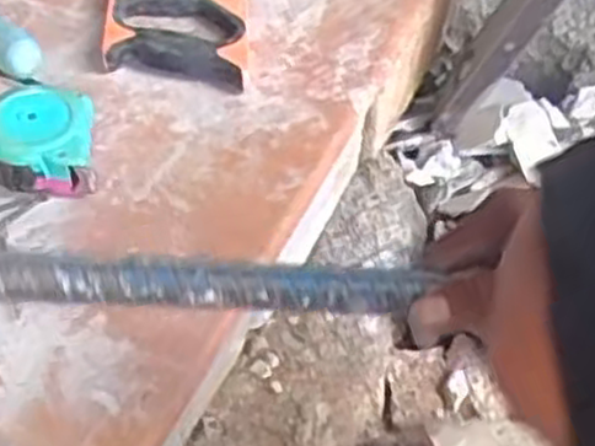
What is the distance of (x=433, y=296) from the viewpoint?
0.433m

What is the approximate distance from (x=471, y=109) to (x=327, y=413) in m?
0.350

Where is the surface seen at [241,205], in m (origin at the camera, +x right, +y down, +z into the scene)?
(-0.038, -0.011, 0.645)

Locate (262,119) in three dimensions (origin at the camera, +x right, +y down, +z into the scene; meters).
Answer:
(-0.026, -0.075, 0.709)

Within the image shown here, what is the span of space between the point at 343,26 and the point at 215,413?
326 mm

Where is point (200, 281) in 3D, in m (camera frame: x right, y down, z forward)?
(-0.041, 0.025, 0.402)

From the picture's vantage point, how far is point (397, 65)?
0.800m

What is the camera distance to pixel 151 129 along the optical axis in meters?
0.687

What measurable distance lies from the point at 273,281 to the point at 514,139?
52.9 centimetres

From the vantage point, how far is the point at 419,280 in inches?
17.36

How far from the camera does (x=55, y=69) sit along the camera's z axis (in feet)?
2.372

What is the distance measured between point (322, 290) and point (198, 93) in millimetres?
326

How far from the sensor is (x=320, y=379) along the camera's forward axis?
28.36 inches

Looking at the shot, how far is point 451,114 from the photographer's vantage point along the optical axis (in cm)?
89.6

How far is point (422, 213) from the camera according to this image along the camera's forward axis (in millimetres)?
865

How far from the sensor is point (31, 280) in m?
0.377

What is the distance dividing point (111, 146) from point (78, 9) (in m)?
0.166
